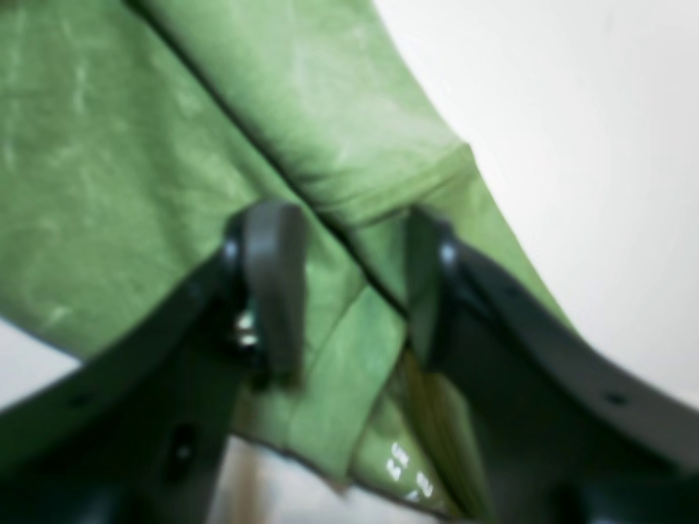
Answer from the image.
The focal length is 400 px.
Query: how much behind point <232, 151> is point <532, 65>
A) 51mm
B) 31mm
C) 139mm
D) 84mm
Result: A)
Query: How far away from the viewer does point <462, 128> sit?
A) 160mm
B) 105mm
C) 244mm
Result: A)
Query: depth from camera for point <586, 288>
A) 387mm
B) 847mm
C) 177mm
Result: C)
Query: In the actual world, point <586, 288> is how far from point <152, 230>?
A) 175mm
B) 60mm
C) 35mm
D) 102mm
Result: A)
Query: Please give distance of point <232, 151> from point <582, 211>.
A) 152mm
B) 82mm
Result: A)
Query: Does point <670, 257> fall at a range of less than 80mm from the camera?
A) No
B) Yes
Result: A)
